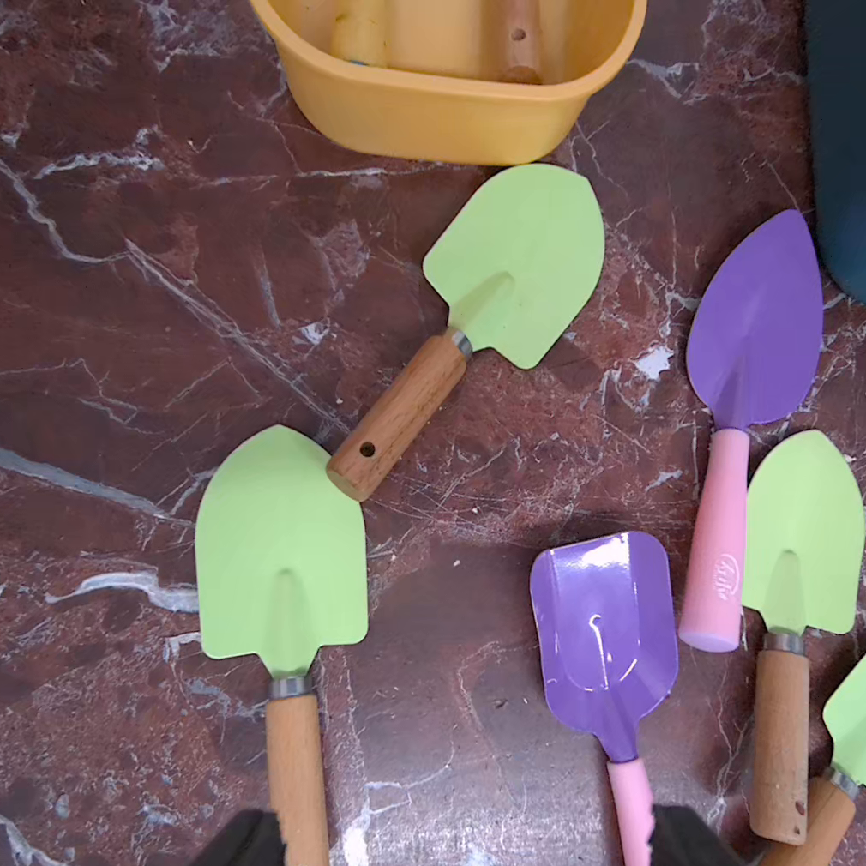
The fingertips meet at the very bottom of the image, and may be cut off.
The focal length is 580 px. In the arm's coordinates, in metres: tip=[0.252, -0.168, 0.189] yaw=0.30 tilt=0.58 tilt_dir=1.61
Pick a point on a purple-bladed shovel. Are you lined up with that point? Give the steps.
Purple-bladed shovel: at (760, 319)
Where the gripper would land: (399, 659)
Gap right in the picture ≈ 0.187 m
Gap up in the picture ≈ 0.161 m
Picture right, in the arm's axes = (cos(yaw), sin(yaw)) = (cos(0.30), sin(0.30)) = (0.955, 0.296)
Picture up, in the arm's axes = (-sin(yaw), cos(yaw)) = (-0.296, 0.955)
Move = gap right × picture right + gap up × picture up = 0.187 × (0.955, 0.296) + 0.161 × (-0.296, 0.955) = (0.131, 0.209) m
Goal = tip + move = (0.252, -0.168) + (0.131, 0.209) = (0.383, 0.041) m
Distance to move = √(0.131² + 0.209²) = 0.247 m
Lined up (within 0.02 m)? 0.247 ≥ 0.02, so no
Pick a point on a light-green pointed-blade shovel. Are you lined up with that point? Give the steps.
Light-green pointed-blade shovel: at (279, 526)
Where the gripper would land: (399, 659)
Gap right in the picture ≈ -0.054 m
Gap up in the picture ≈ 0.059 m
Picture right, in the arm's axes = (cos(yaw), sin(yaw)) = (cos(0.30), sin(0.30)) = (0.955, 0.296)
Picture up, in the arm's axes = (-sin(yaw), cos(yaw)) = (-0.296, 0.955)
Move = gap right × picture right + gap up × picture up = -0.054 × (0.955, 0.296) + 0.059 × (-0.296, 0.955) = (-0.069, 0.040) m
Goal = tip + move = (0.252, -0.168) + (-0.069, 0.040) = (0.183, -0.128) m
Distance to move = √((-0.069)² + 0.040²) = 0.080 m
Lined up (within 0.02 m)? 0.080 ≥ 0.02, so no
